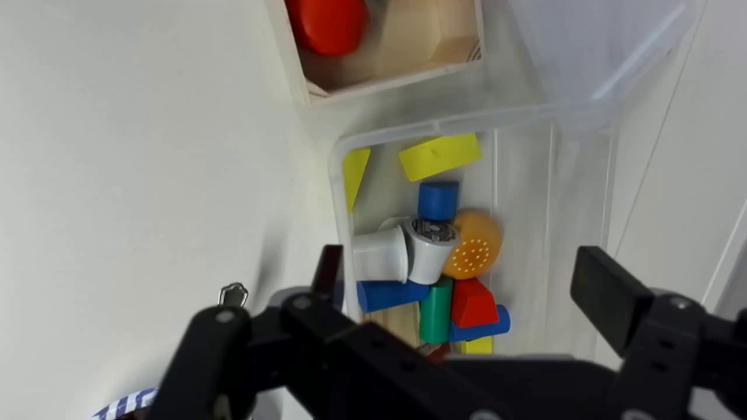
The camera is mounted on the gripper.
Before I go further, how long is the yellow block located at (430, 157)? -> 2.5 inches
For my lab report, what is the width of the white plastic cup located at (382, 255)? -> 1.8 inches
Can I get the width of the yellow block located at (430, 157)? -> 1.1 inches
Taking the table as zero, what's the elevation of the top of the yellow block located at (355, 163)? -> 1.5 inches
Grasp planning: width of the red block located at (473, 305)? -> 1.5 inches
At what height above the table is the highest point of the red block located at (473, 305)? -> 1.7 inches
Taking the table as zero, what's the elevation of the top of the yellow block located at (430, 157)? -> 1.2 inches
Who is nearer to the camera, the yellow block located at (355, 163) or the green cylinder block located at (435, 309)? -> the yellow block
